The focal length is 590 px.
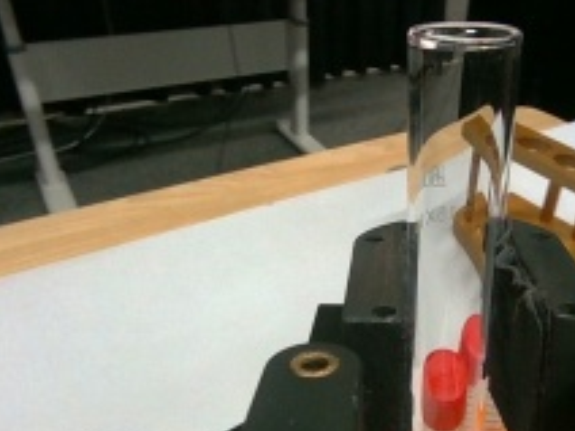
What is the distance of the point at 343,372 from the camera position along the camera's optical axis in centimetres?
6.9

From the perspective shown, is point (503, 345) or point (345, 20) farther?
point (345, 20)

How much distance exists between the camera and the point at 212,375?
0.313 meters

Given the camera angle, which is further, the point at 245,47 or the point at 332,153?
the point at 245,47

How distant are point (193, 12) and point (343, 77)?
0.760 meters

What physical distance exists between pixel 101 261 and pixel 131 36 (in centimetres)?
139.8

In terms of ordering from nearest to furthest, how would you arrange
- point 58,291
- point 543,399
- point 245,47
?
point 543,399 < point 58,291 < point 245,47

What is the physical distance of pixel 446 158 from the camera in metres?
0.070

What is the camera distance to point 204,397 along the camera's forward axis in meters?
0.301

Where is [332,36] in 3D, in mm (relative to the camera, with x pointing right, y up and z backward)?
(191, 720, -2422)

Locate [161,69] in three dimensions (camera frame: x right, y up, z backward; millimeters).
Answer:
(-339, 407, -1759)

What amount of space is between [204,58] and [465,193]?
5.903 feet

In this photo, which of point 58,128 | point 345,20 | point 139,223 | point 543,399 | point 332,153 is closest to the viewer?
point 543,399

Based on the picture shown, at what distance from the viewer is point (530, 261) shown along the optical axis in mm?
80

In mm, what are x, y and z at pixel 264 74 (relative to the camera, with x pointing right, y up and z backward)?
(-76, 546, -2375)

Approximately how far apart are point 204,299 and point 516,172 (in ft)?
0.995

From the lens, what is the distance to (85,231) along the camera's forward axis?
47.0cm

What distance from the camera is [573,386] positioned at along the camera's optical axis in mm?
69

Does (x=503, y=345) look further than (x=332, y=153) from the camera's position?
No

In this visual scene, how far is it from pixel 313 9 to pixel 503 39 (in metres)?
2.392

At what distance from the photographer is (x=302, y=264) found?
15.56 inches

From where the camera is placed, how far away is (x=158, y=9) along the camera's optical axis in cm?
196.7

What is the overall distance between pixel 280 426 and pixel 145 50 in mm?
1752
